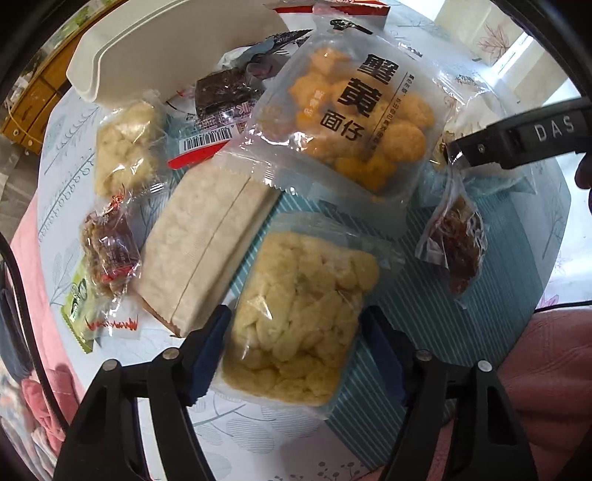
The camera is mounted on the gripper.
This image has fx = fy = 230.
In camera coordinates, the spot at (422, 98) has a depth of 85 mm.
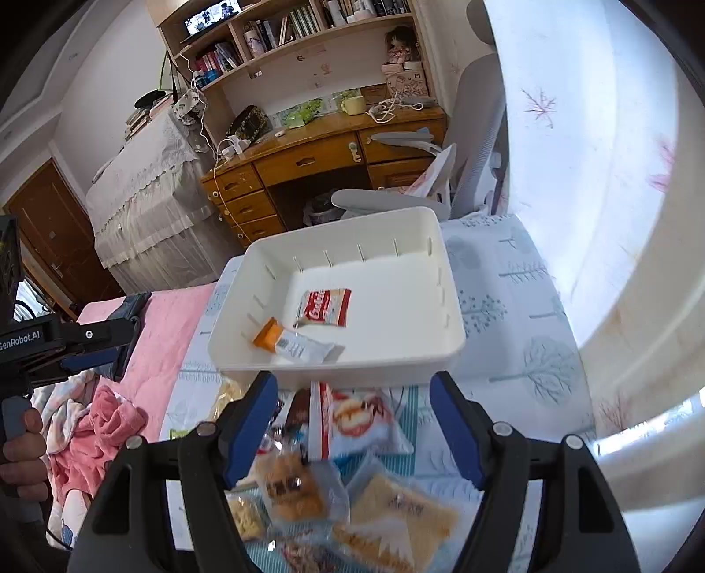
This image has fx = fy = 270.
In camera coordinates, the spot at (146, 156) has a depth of 1078 mm.
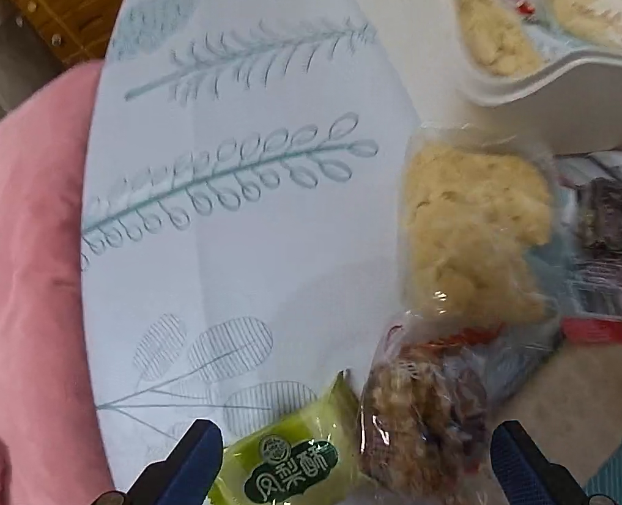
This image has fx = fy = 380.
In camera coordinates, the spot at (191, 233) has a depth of 169 mm.
